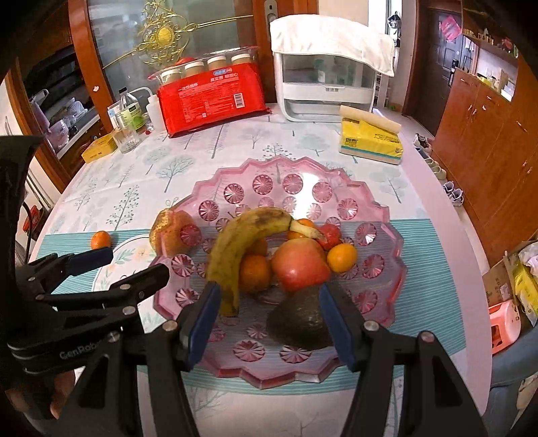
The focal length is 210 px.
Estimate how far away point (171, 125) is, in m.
0.464
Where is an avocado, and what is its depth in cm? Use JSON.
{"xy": [296, 323], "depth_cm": 14.9}
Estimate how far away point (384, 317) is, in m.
0.149
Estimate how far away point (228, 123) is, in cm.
51.1
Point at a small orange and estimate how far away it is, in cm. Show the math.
Position in the image: (342, 255)
Edges: (335, 245), (349, 269)
Size in pixels = √((349 − 335)² + (269 − 245)²) = 28 px
Actual size ≈ 3.0 cm
Distance = focal length × actual size / size in pixels = 210 × 3.0 / 28 = 22.5 cm
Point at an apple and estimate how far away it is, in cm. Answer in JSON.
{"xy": [299, 266], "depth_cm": 19.6}
